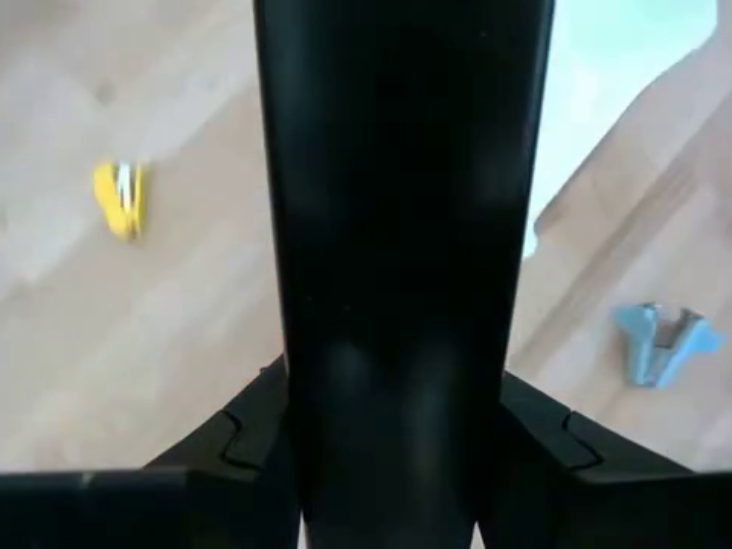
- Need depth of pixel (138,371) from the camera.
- Depth: 26.5 centimeters.
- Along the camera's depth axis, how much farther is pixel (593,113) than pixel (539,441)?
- About 24.5 centimeters further away.
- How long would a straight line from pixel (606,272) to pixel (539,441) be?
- 30.4 centimeters
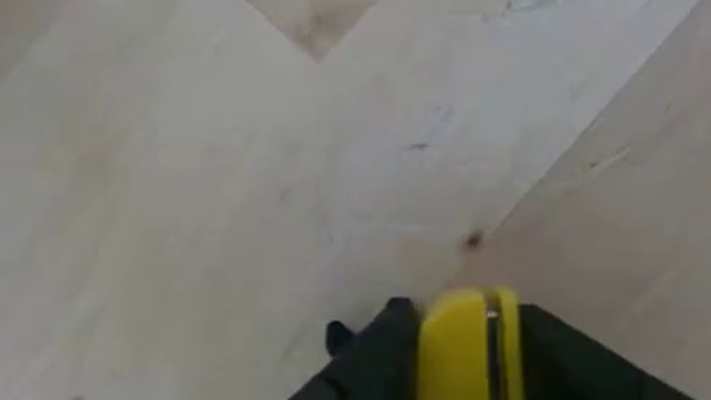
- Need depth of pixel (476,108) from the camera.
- Depth: 9.8 centimeters.
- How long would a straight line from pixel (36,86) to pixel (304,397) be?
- 7.8 centimeters
